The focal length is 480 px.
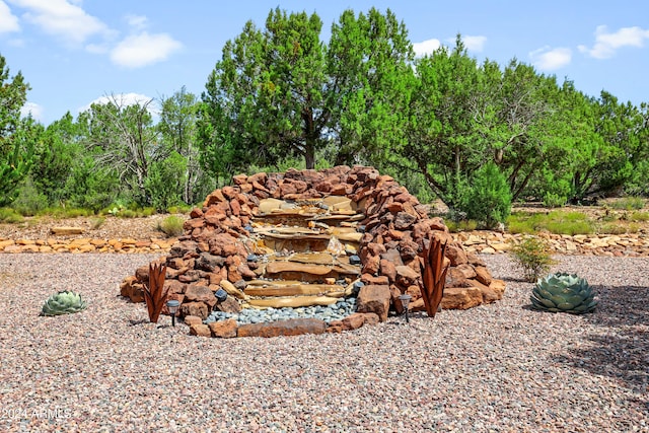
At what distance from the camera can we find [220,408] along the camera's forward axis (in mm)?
3402

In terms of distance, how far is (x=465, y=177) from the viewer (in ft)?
52.9

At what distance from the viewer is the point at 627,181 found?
25.4 meters

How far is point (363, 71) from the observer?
1639 centimetres

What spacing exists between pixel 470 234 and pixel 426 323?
7978 mm

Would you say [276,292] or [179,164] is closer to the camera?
[276,292]

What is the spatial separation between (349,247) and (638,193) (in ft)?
82.4

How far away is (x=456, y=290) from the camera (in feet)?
19.6

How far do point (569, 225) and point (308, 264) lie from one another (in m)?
9.17

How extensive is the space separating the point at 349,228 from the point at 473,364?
4.27m

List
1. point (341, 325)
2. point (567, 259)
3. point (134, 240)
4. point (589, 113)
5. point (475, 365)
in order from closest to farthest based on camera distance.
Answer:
point (475, 365) → point (341, 325) → point (567, 259) → point (134, 240) → point (589, 113)

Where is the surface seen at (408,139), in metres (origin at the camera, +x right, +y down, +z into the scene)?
(2.93, -2.70, 16.89)

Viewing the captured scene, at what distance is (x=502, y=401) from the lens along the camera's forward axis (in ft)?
11.2

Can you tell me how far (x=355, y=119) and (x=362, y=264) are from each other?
9.53m

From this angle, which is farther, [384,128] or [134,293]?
[384,128]

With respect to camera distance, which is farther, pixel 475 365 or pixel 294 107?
pixel 294 107

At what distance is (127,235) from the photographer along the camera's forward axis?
13328mm

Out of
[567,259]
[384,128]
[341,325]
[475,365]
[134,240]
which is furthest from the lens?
[384,128]

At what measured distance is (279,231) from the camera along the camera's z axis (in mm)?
8016

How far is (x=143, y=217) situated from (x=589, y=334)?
1365 centimetres

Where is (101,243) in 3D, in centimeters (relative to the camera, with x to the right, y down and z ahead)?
(-566, 70, 1228)

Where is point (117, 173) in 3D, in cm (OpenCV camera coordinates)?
(-803, -165, 1870)

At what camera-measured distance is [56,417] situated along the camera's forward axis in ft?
10.9
